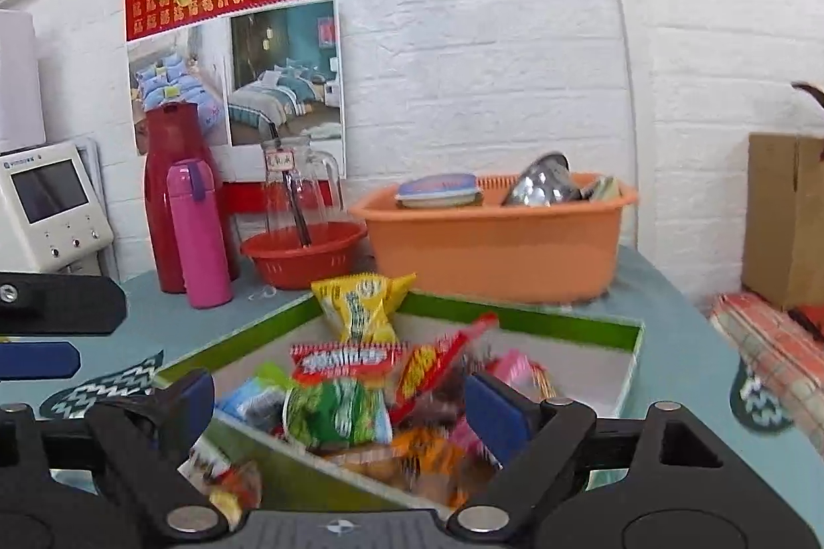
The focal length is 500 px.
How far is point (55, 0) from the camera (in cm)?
79.4
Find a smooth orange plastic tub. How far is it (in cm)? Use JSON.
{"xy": [554, 253], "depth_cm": 45.9}
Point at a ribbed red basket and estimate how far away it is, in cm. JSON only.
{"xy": [289, 265], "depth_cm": 63.6}
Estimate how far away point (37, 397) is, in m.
0.42
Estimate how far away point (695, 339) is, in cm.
36.4
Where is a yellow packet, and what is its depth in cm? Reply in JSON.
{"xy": [358, 304], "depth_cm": 38.5}
